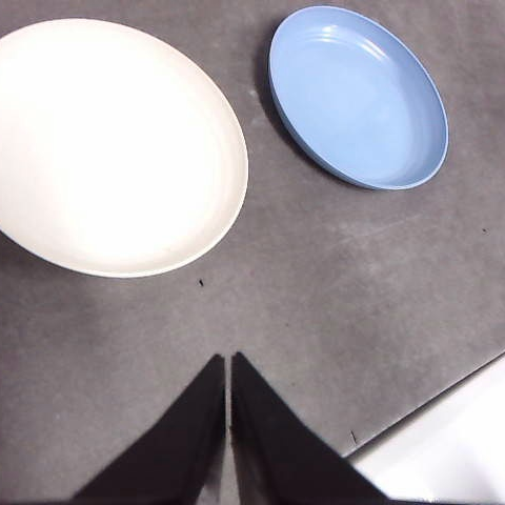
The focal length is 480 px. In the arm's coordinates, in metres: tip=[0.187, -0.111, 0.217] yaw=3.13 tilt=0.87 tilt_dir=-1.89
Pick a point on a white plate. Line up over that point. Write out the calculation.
White plate: pixel (100, 149)
Going straight down, the gripper lands at: (120, 438)
Offset right in the picture ~ -0.036 m
Offset up in the picture ~ 0.196 m
Picture right, in the arm's axes = (cos(yaw), sin(yaw)) = (cos(3.13), sin(3.13)) = (-1.000, 0.012)
Picture up, in the arm's axes = (-sin(yaw), cos(yaw)) = (-0.012, -1.000)
Move = offset right * picture right + offset up * picture up = -0.036 * (-1.000, 0.012) + 0.196 * (-0.012, -1.000) = (0.034, -0.196) m
New position = tip + move = (0.187, -0.111) + (0.034, -0.196) = (0.221, -0.307) m
Length of the move = sqrt(0.034**2 + (-0.196)**2) = 0.199 m
Lined up before the move (within 0.02 m)? 0.199 >= 0.02, so no
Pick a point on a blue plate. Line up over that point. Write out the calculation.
Blue plate: pixel (358, 100)
Going straight down, the gripper lands at: (120, 438)
Offset right in the picture ~ 0.202 m
Offset up in the picture ~ 0.322 m
Picture right, in the arm's axes = (cos(yaw), sin(yaw)) = (cos(3.13), sin(3.13)) = (-1.000, 0.012)
Picture up, in the arm's axes = (-sin(yaw), cos(yaw)) = (-0.012, -1.000)
Move = offset right * picture right + offset up * picture up = 0.202 * (-1.000, 0.012) + 0.322 * (-0.012, -1.000) = (-0.206, -0.320) m
New position = tip + move = (0.187, -0.111) + (-0.206, -0.320) = (-0.019, -0.431) m
Length of the move = sqrt((-0.206)**2 + (-0.320)**2) = 0.381 m
Lined up before the move (within 0.02 m)? 0.381 >= 0.02, so no
